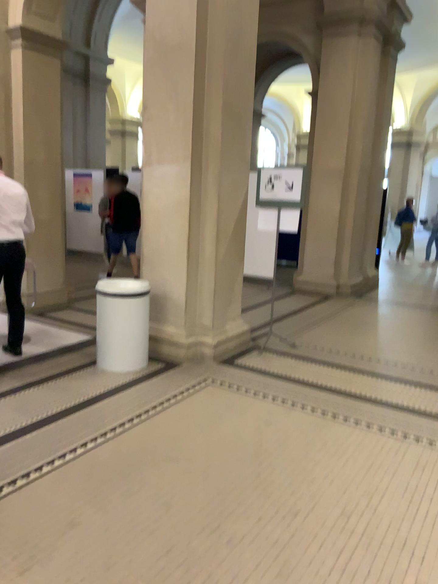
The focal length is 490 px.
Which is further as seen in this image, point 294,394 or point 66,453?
point 294,394

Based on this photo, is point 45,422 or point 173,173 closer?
point 45,422

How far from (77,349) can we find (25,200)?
4.81 feet

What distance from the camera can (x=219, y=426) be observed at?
3.23 meters

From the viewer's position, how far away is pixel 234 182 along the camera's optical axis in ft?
14.7

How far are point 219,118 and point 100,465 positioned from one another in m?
2.99

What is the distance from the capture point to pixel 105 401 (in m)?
3.56

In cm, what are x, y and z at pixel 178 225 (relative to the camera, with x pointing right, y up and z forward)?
(-38, 58, 440)

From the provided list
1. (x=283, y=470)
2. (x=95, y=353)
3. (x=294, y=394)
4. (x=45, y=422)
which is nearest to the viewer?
(x=283, y=470)

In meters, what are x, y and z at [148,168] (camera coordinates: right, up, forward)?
(-0.66, 1.12, 4.49)

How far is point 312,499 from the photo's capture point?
8.16 feet

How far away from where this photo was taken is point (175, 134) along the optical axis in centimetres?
425

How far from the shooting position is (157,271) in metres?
4.55

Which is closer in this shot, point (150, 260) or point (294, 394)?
point (294, 394)

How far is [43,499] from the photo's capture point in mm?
2383

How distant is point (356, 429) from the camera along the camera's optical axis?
330 centimetres

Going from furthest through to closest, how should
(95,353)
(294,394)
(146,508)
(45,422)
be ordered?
1. (95,353)
2. (294,394)
3. (45,422)
4. (146,508)

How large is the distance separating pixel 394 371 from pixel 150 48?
3.60m

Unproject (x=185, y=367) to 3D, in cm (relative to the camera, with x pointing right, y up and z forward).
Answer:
(-31, -68, 434)

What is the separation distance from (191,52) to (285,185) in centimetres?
148

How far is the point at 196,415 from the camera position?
3.38 meters

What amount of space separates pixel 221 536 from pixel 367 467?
105cm

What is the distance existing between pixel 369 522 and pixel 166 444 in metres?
1.22
